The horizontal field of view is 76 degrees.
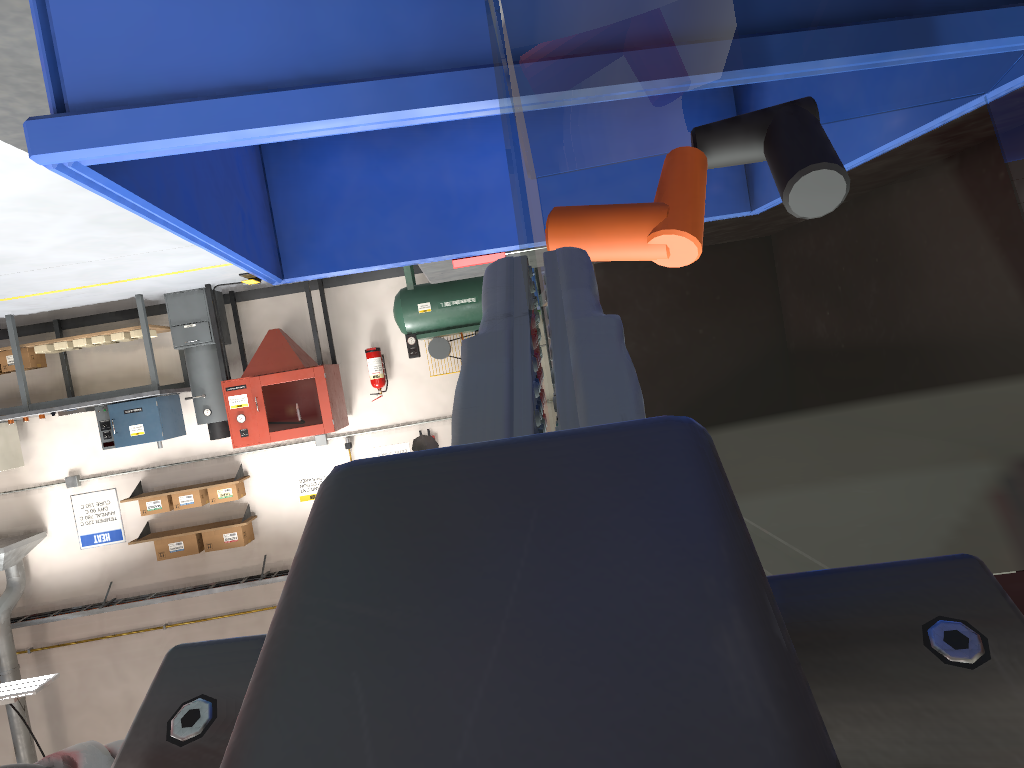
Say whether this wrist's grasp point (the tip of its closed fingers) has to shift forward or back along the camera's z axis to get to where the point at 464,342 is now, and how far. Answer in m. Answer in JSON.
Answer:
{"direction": "back", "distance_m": 0.036}

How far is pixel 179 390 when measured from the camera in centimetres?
599.0

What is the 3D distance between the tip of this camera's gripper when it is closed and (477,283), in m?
5.750

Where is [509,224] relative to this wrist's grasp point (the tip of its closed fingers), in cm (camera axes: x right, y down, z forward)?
(-0.9, -10.3, 36.2)

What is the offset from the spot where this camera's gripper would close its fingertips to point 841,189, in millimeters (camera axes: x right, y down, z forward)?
(85, -29, 17)

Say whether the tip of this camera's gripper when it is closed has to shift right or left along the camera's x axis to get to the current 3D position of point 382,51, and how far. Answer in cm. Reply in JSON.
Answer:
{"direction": "left", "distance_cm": 5.2}

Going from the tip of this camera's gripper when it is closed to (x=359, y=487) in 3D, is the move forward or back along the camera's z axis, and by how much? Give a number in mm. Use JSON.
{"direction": "back", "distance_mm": 117}

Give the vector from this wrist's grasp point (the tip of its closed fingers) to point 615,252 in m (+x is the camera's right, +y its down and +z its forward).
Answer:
(0.025, -0.016, 0.039)

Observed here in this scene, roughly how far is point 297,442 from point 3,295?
2.599m

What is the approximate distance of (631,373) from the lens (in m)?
0.111

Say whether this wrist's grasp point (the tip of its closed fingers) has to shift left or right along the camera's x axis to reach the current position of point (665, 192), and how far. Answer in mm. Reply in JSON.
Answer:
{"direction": "right", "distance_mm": 40}

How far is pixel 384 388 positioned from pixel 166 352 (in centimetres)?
212.1

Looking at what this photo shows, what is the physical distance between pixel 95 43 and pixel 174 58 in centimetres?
2.5

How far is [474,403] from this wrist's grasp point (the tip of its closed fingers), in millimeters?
63

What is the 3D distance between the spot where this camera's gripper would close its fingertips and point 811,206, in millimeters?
86

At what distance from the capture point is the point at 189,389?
6.195 meters

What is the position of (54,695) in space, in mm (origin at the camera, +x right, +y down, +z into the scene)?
(-4471, 3044, 6397)

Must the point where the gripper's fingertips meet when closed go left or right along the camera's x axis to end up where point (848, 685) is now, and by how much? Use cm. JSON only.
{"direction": "right", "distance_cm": 2.0}

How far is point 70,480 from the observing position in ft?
20.586

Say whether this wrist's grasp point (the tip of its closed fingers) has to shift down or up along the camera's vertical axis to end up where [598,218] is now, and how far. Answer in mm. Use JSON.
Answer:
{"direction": "up", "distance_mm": 26}
